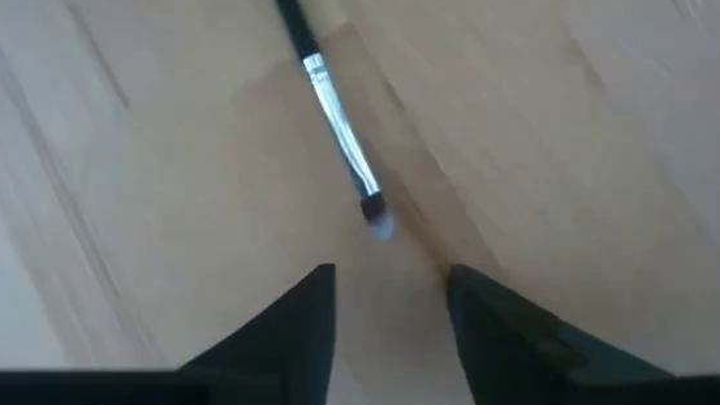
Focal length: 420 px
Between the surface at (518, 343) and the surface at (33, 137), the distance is 15.8 cm.
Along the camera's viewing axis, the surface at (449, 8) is 12.2 cm out.
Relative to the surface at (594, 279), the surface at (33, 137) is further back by 2.1 cm.
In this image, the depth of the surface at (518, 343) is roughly 6.9 cm.
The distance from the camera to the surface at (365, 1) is 12.5 cm.
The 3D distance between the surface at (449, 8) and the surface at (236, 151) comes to 7.6 cm.
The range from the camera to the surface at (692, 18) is 11.4 cm.
